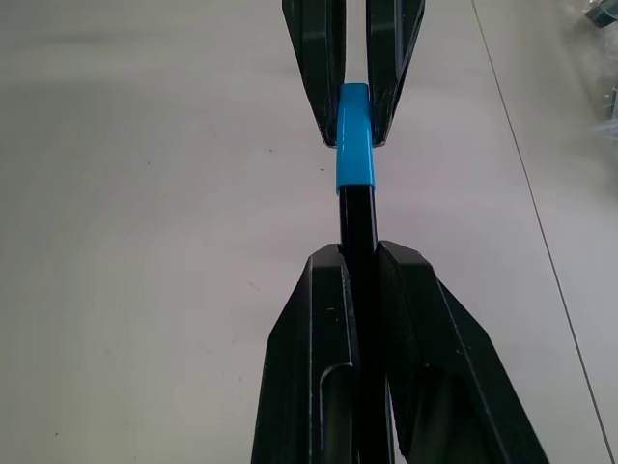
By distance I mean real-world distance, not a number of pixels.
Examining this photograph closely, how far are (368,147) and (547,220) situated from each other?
8.76 inches

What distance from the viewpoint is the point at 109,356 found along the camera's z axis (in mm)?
173

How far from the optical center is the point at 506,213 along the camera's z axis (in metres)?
0.259

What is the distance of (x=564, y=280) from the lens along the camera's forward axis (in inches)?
9.68

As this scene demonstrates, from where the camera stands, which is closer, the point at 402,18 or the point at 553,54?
the point at 402,18

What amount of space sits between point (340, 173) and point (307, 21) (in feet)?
0.141

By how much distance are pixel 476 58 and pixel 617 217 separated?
0.552 ft

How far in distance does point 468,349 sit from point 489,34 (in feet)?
1.214

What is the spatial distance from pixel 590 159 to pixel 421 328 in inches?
12.45

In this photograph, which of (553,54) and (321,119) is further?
(553,54)

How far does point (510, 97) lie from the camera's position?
311mm

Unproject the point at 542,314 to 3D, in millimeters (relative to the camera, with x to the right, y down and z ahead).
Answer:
(146, 51, 232)

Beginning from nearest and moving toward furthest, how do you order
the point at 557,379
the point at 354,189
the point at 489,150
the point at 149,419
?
the point at 354,189, the point at 149,419, the point at 557,379, the point at 489,150

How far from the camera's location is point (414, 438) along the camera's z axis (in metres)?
0.065

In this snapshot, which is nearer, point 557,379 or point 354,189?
point 354,189

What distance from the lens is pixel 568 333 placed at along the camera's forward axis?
0.755 feet

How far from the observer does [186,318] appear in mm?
187

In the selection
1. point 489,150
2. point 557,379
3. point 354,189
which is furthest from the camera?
point 489,150

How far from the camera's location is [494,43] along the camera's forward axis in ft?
1.109

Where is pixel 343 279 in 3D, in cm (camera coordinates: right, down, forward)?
(0.8, 1.0, 7.7)

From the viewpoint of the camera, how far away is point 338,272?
0.080m

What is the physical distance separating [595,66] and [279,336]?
376 millimetres

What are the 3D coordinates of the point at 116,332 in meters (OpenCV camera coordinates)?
(-0.088, 0.047, 0.177)
